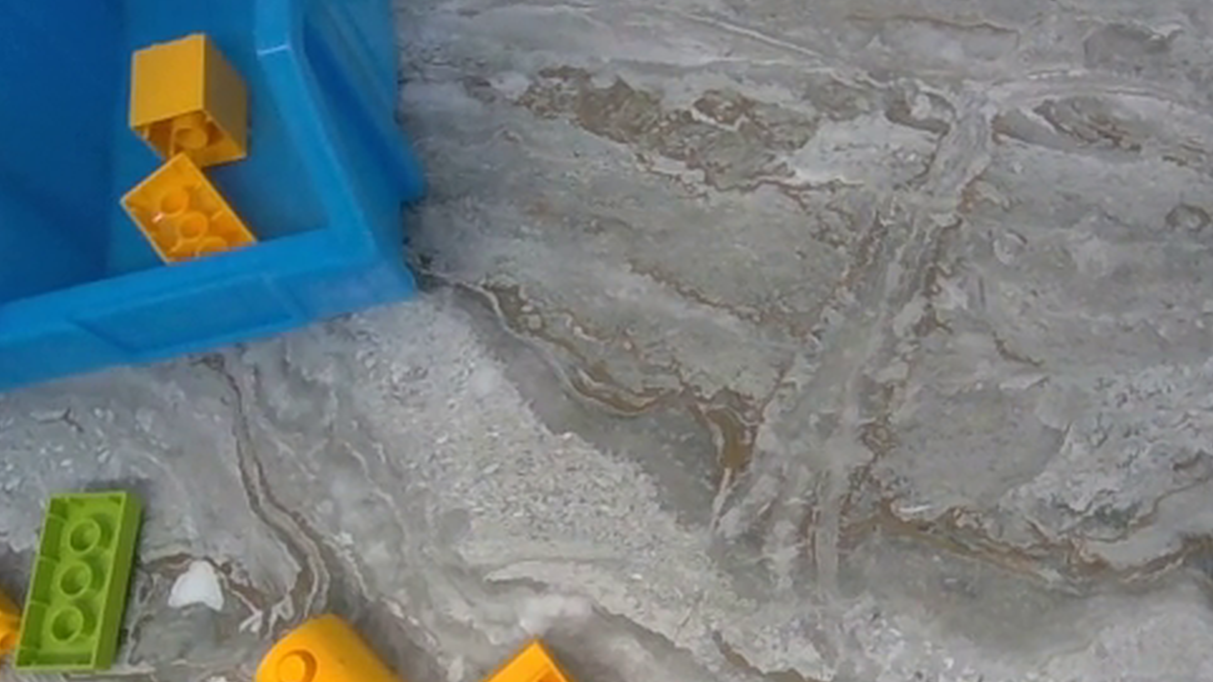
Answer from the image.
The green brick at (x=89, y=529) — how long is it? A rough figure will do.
About 0.06 metres
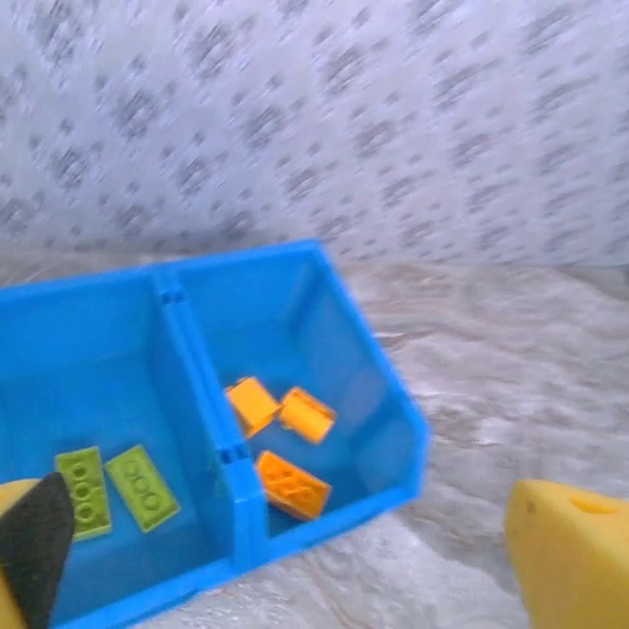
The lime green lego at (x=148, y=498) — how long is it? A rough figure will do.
About 0.06 metres
